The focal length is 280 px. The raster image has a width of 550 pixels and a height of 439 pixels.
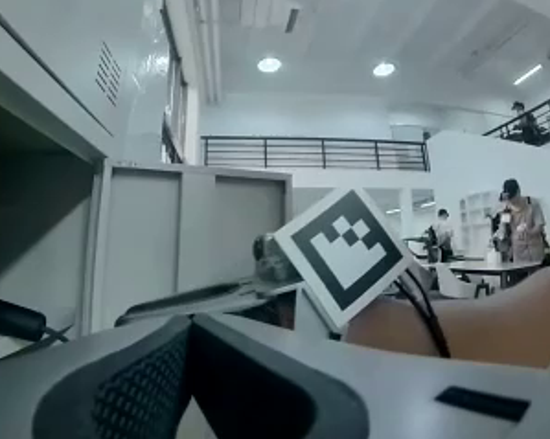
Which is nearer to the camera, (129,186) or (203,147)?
(129,186)

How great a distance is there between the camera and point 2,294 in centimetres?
28.4

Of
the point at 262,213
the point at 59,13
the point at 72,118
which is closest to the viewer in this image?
the point at 59,13

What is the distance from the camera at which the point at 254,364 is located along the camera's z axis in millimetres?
76

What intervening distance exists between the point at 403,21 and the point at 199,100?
442.4 centimetres

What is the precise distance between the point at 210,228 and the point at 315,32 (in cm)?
538.3

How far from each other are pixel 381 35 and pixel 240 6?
263.3 centimetres

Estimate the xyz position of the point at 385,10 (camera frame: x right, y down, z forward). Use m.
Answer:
(2.061, -3.317, 3.987)

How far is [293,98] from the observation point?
634.6 cm

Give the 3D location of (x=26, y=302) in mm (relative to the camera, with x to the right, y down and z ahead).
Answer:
(-346, 137, 293)

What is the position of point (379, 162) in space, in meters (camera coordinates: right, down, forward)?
(2.528, -1.295, 6.743)

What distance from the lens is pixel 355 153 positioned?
663.3 cm

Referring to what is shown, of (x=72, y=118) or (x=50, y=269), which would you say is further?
(x=50, y=269)

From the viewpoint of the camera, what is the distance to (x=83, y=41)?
7.90 inches

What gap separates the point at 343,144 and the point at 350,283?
22.413ft

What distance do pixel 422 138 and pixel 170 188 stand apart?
26.011 ft

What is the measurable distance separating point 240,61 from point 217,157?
7.045 feet

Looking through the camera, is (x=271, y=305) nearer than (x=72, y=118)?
Yes

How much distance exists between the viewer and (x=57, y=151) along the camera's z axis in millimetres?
317

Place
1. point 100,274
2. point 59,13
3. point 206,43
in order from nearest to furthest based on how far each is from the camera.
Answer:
point 59,13, point 100,274, point 206,43

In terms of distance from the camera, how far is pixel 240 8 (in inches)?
151.16

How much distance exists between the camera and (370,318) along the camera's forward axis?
0.619 ft

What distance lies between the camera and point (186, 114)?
5.592m
